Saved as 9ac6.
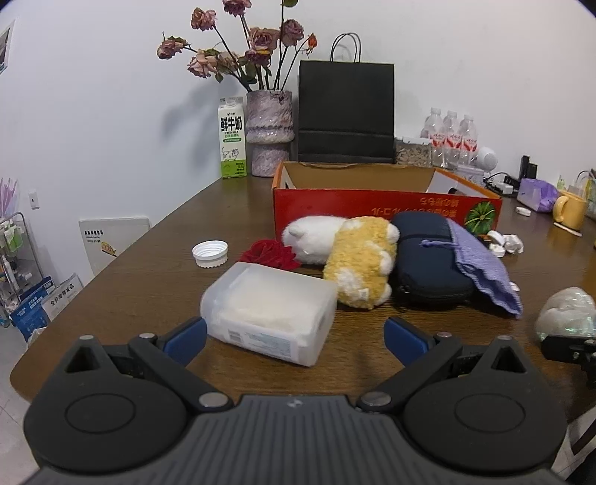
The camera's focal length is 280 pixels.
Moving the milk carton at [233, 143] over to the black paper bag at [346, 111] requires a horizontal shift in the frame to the right.
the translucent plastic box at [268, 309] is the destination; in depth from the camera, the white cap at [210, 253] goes closer
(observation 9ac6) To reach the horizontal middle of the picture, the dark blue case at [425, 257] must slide left.
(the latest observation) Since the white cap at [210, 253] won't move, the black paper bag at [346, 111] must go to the left in the image to meet it.
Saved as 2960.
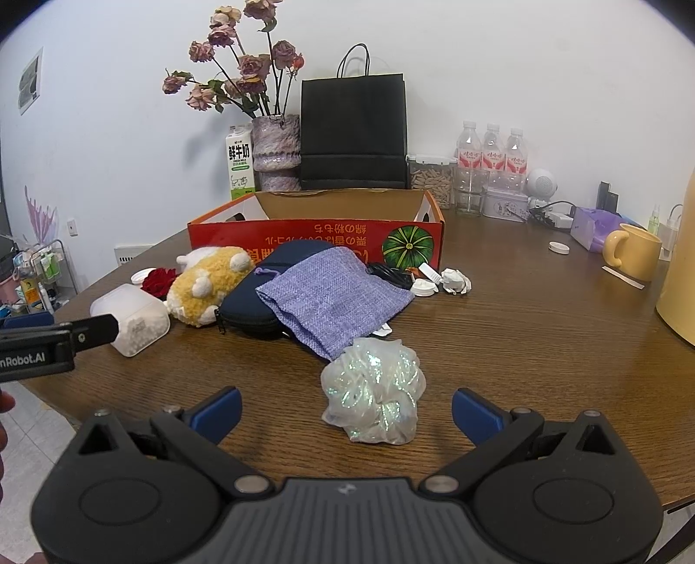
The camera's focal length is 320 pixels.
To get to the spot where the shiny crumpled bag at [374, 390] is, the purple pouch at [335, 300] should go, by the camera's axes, 3 cm right, 5 cm down and 11 cm back.
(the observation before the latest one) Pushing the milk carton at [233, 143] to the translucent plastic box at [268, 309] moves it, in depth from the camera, closer
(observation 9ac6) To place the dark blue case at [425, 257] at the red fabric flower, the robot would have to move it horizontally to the left in the image.
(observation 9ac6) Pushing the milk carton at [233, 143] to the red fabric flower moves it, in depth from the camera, closer
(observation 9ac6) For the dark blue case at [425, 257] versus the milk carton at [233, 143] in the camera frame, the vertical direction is down.
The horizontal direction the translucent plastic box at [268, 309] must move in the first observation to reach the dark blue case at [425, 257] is right.
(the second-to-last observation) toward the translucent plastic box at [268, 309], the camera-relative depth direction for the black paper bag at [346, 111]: closer
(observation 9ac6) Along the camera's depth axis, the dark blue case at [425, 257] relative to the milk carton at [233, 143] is closer.
